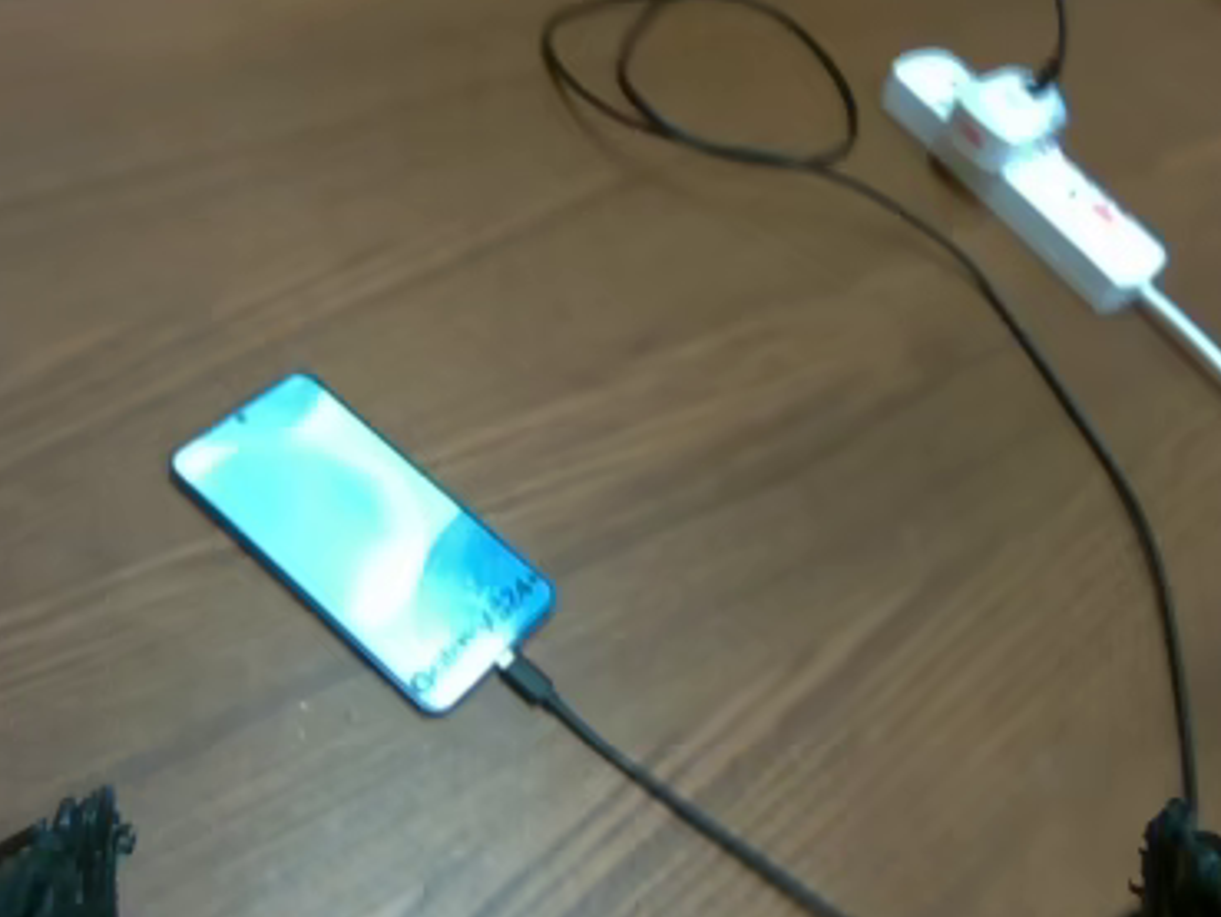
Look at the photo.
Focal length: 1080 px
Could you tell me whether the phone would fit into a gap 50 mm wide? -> no
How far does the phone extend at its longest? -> 157 mm
